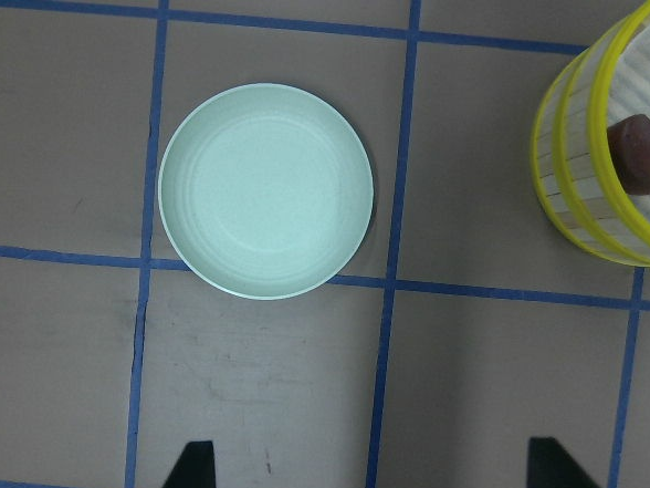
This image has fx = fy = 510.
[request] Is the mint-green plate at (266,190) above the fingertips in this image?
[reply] Yes.
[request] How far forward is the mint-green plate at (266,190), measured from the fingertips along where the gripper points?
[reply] The mint-green plate at (266,190): 34.8 centimetres.
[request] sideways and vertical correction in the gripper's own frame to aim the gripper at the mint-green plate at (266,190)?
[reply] Move the gripper 7.2 centimetres to the left and 9.6 centimetres up.
